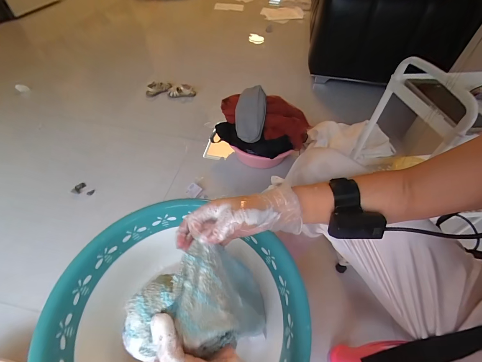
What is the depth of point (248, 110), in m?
0.873
